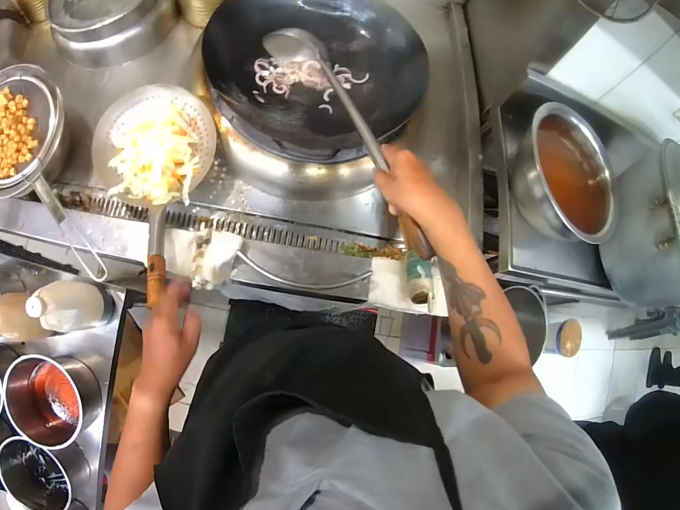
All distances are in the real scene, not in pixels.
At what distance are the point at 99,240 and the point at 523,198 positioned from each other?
0.875m

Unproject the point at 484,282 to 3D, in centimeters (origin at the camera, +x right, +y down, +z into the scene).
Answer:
(17.5, 3.4, 42.5)

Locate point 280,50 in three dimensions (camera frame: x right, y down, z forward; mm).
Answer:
(-103, -410, 666)

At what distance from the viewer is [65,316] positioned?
1.495 feet

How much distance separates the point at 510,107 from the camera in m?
0.727

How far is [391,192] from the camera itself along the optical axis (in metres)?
0.460

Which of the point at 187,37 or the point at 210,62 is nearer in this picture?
the point at 210,62

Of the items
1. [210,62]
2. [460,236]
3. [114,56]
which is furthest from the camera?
[114,56]

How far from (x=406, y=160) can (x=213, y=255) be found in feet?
1.213

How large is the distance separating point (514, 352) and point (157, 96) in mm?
776

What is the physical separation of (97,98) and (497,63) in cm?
107.7

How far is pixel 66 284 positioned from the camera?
0.459m

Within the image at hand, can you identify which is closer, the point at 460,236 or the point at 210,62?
the point at 460,236

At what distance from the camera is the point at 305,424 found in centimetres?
29.2

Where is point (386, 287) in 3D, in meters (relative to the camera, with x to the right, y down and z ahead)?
(0.091, 0.062, 0.717)

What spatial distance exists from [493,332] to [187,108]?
2.226 ft

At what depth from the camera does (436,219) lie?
43.3cm

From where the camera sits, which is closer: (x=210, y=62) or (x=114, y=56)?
(x=210, y=62)

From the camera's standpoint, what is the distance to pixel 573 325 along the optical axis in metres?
1.324

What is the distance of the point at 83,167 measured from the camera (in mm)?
683

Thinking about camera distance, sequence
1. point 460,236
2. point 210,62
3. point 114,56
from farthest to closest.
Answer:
point 114,56 → point 210,62 → point 460,236

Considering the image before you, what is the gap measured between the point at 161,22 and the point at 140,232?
548mm

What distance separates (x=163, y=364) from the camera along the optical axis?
0.419 meters
